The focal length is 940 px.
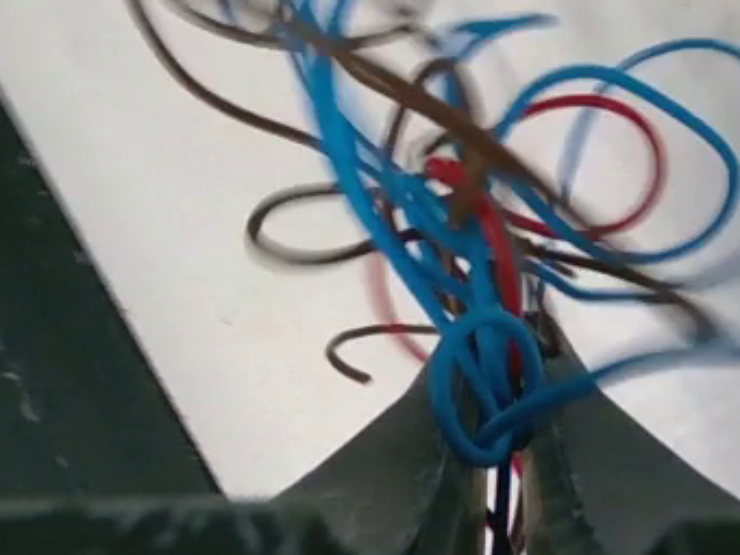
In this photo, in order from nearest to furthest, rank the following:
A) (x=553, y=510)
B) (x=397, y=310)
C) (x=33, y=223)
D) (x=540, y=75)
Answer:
(x=553, y=510) < (x=540, y=75) < (x=397, y=310) < (x=33, y=223)

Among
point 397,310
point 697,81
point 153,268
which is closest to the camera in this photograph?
point 697,81

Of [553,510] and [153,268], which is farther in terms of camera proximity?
[153,268]

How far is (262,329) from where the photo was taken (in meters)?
0.335

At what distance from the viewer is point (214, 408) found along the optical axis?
1.161ft

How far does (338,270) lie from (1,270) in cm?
16.5

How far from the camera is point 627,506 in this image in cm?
7.4

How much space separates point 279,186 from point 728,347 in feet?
0.508

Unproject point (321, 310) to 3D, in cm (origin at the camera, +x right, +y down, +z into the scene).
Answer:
(-1.5, 1.0, 32.0)

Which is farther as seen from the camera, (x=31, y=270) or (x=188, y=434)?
(x=31, y=270)

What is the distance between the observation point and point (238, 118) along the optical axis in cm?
32.4

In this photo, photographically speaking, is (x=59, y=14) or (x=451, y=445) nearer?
(x=451, y=445)

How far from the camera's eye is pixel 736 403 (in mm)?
248

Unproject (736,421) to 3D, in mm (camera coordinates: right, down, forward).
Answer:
(101, 40, 249)

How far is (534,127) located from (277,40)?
0.312 feet

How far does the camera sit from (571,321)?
10.66 inches

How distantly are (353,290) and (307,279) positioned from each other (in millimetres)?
18

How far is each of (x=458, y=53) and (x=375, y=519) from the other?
0.220 metres

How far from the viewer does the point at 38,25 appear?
1.211ft

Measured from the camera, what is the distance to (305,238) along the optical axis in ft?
1.043

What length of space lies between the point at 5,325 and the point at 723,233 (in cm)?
29.5

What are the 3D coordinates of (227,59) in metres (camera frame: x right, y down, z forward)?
(-0.047, -0.074, 0.323)

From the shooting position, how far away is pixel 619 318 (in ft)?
0.861
